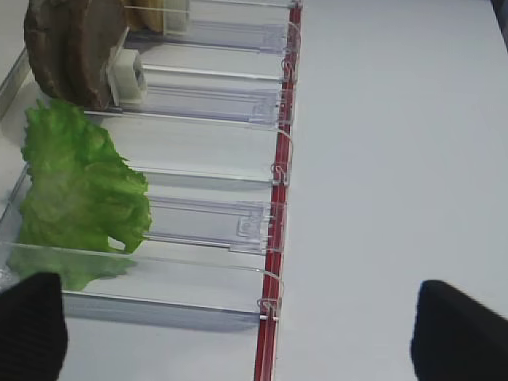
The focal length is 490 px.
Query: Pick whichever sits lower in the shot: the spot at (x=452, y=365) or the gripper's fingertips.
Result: the spot at (x=452, y=365)
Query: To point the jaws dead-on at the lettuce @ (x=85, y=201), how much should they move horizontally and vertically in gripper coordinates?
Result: 9 cm to the left, 3 cm down
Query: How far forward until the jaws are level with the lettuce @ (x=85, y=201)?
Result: 15 cm
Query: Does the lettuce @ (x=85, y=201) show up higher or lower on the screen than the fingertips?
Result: higher
